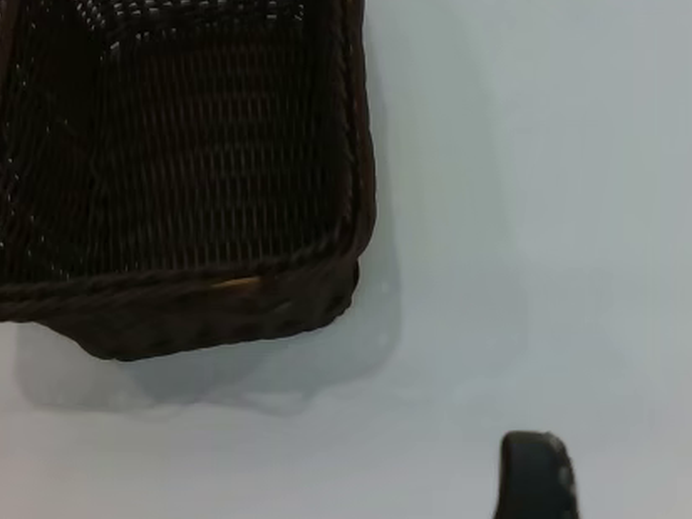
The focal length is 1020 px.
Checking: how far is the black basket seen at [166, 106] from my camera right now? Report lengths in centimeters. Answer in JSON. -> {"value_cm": 62.4}
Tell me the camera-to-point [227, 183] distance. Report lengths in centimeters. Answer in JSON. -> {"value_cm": 59.0}
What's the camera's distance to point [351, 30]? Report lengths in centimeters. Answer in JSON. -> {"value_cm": 52.3}
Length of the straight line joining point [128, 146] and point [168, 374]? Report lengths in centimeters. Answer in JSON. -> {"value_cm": 15.4}
